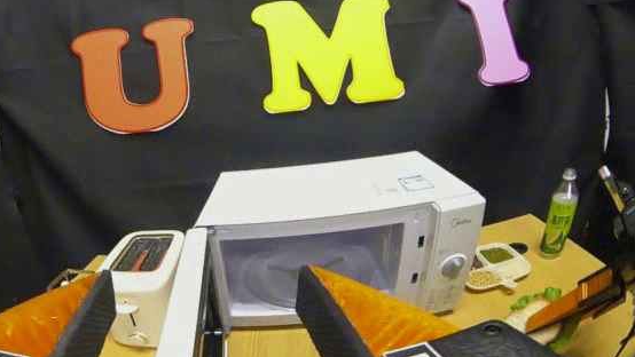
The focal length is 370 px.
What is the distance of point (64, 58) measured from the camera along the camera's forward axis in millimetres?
661

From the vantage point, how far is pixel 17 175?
68.3 centimetres

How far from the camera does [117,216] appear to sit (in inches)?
30.69

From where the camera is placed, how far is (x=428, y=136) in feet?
2.828

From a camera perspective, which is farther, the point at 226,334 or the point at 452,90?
the point at 452,90

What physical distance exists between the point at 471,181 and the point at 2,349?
97.9 cm

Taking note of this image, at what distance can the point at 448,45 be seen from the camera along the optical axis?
2.642 ft

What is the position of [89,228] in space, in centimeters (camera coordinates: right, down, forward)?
(-55.1, 16.4, 78.2)

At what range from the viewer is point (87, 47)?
66.9cm

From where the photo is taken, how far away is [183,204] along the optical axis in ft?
2.648

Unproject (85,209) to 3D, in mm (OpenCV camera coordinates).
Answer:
(-553, 108, 763)

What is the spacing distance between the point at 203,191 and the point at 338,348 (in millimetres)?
750

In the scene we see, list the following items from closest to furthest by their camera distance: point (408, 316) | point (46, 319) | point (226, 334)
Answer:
1. point (46, 319)
2. point (408, 316)
3. point (226, 334)

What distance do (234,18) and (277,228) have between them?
570 millimetres

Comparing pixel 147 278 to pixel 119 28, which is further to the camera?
pixel 119 28

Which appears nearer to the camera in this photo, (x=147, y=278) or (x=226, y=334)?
(x=147, y=278)

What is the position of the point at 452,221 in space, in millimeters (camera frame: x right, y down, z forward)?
(185, 70, 472)

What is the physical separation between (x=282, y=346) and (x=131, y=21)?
82.2cm

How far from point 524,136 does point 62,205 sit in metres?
1.232

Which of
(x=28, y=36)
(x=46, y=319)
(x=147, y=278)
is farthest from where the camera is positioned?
(x=28, y=36)

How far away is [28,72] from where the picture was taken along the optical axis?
2.077ft

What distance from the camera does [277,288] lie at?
61.7 cm

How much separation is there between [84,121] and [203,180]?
325mm
